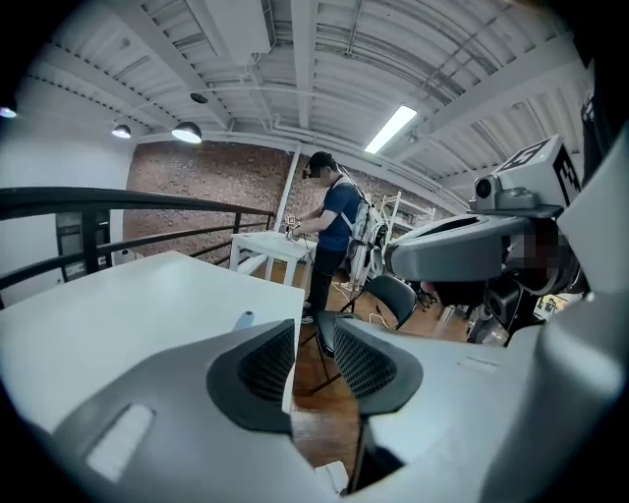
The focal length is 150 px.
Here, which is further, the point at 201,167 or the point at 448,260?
the point at 201,167

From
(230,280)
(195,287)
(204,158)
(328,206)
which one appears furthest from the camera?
(204,158)

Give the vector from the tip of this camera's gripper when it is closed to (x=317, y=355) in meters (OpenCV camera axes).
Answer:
(0.029, 0.869, 1.013)

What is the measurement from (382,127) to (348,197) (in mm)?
1419

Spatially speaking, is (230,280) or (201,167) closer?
(230,280)

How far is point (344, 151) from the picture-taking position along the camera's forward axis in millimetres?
2858

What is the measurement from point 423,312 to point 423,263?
10.093 ft

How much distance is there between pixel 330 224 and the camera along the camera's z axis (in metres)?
1.098

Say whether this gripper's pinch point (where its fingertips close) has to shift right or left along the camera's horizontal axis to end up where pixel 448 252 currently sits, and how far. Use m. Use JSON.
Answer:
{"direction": "right", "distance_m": 0.072}

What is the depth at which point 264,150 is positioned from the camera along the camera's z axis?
3.018m

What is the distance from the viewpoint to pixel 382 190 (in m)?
3.152

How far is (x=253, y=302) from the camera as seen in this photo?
39.4 cm

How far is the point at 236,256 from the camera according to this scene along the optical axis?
115.8 centimetres

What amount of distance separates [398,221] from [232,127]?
4475 mm

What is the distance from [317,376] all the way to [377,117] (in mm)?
3456

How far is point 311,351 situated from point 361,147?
3183 millimetres

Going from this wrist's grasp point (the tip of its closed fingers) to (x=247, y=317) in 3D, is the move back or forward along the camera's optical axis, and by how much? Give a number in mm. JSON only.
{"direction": "forward", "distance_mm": 186}

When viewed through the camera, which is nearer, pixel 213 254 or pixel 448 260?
pixel 448 260

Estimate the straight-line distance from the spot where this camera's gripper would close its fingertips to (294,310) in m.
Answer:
0.326

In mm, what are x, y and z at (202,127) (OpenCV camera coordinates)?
(-3041, -3339, 2827)

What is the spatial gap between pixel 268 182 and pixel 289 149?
0.876 metres

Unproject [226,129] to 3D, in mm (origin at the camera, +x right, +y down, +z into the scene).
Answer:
(-2165, -2971, 2794)

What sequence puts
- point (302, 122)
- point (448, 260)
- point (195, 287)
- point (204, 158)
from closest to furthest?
point (448, 260)
point (195, 287)
point (302, 122)
point (204, 158)

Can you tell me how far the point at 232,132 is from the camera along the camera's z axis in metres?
2.722

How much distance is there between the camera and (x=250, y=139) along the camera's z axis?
291.2cm

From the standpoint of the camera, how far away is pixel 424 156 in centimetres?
237.4

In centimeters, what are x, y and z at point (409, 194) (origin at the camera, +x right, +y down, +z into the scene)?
(231.6, -132.1, 313.3)
